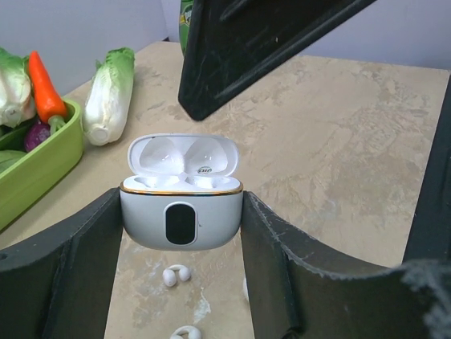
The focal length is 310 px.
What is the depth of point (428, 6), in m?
0.540
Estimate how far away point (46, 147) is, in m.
0.421
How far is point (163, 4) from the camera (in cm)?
89.0
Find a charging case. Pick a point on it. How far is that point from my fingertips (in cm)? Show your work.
Where the fingertips would meet: pixel (181, 200), depth ≈ 14.8 cm
Charging case: pixel (181, 214), depth ≈ 12.7 cm
Ahead = object depth − fingertip depth = 12.7 − 14.8 = -2.1 cm
Right of the fingertips ≈ 0.1 cm
Down from the fingertips ≈ 0.2 cm
Distance = √(ahead² + right² + down²) = √((-2.1)² + 0.1² + 0.2²) = 2.1 cm
